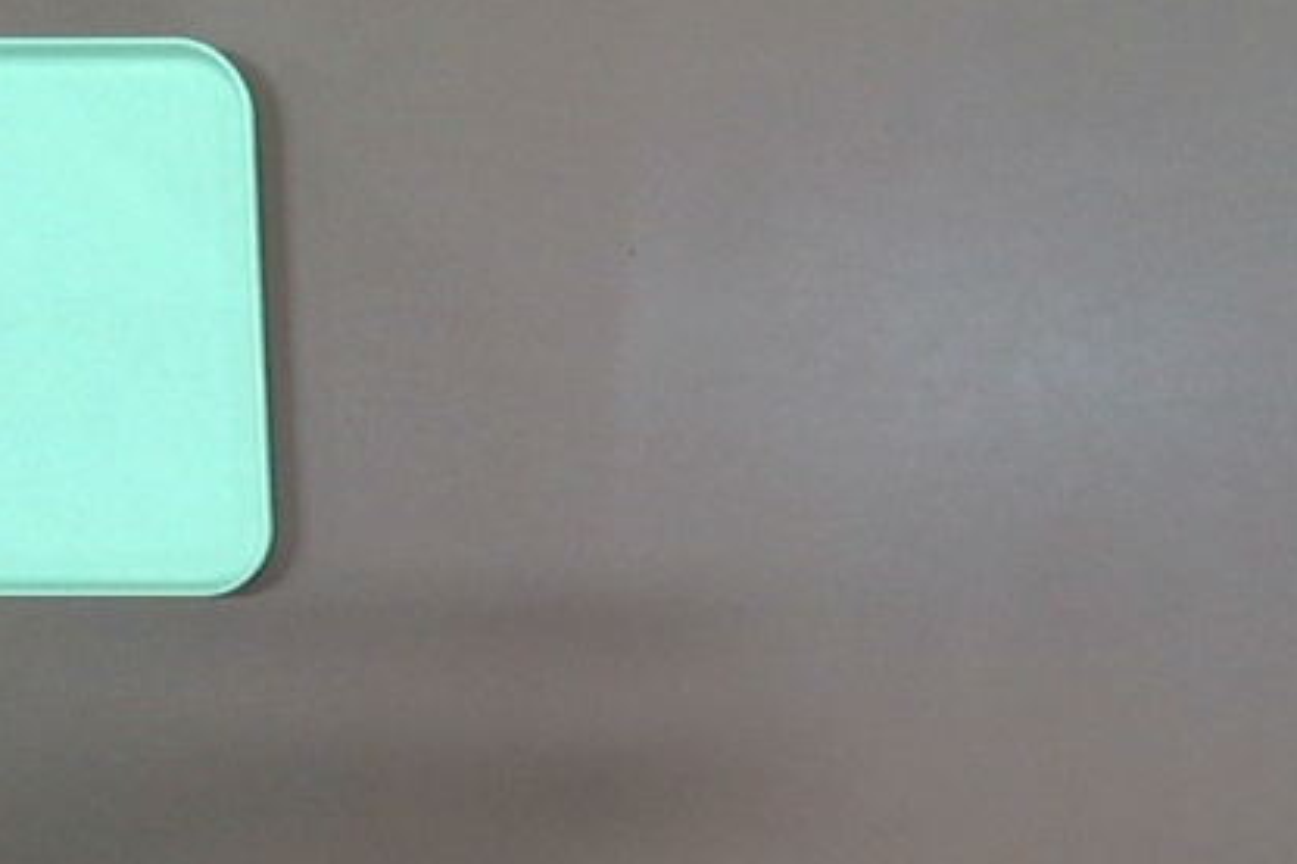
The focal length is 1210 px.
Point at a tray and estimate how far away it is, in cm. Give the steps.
Pixel: (20, 310)
Endpoints: (18, 42), (18, 591)
Apparent span = 591 - 42 = 549 px
Actual span ≈ 26.5 cm
Distance = focal length * actual span / apparent span = 1210 * 26.5 / 549 = 58.4 cm
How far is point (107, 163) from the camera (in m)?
0.577
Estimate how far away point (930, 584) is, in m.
0.598
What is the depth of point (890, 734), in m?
0.607
